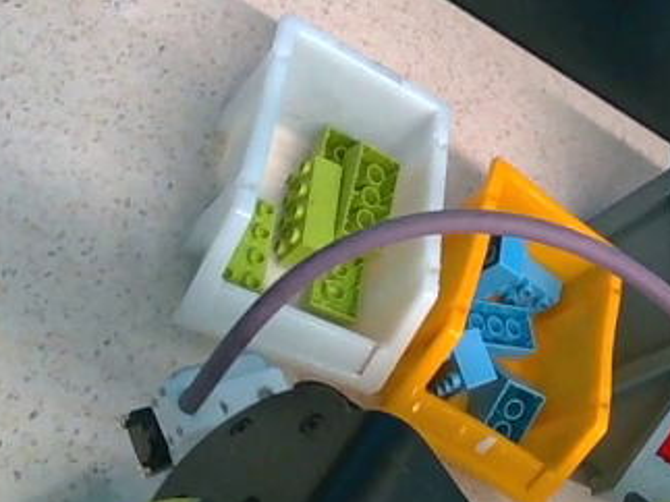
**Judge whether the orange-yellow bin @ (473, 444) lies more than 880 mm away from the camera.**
no

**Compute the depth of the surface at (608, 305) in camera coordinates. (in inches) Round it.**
It's about 20 in away.

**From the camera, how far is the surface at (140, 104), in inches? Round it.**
Around 19 in.

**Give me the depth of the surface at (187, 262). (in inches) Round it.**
I'd estimate 18 in.

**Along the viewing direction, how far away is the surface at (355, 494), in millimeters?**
Approximately 171 mm.

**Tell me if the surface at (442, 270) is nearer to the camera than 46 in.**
yes

